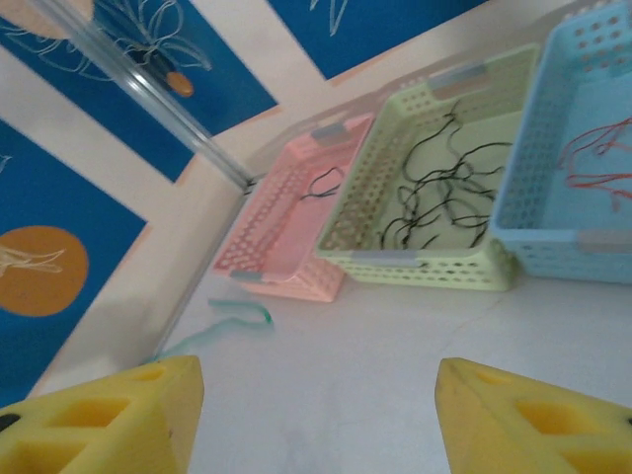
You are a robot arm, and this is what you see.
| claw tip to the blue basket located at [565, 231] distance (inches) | 10.2 |
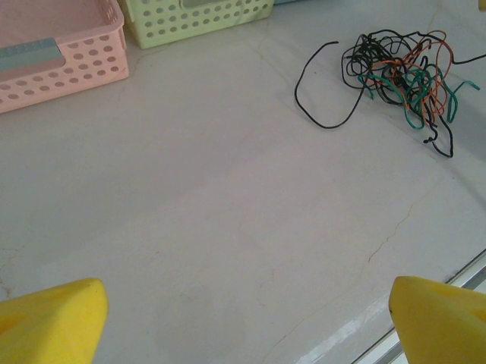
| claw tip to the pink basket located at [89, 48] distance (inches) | 11.6 |
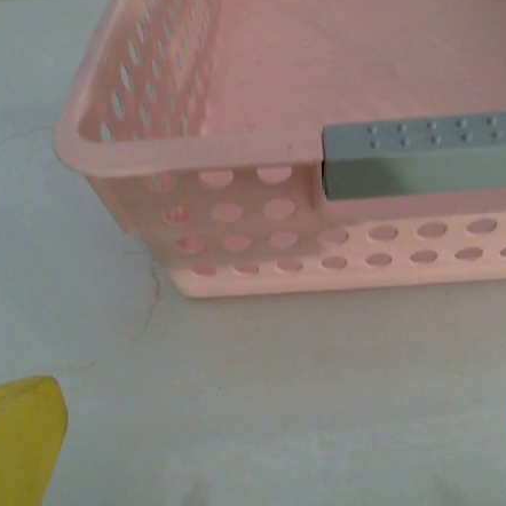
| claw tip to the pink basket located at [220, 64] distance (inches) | 8.6 |
